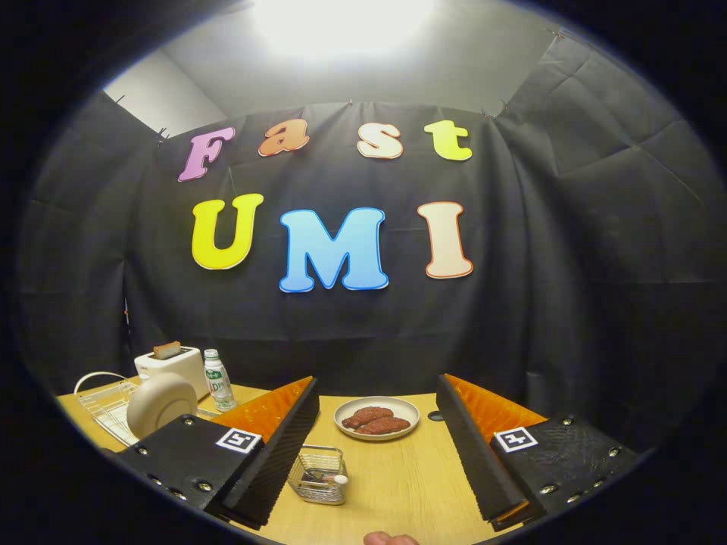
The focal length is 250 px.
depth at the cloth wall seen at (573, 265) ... 57 cm.
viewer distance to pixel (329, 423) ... 49 cm.
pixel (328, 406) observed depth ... 58 cm.
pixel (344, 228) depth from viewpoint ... 81 cm.
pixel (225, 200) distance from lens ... 81 cm.
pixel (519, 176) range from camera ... 77 cm.
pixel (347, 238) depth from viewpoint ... 80 cm.
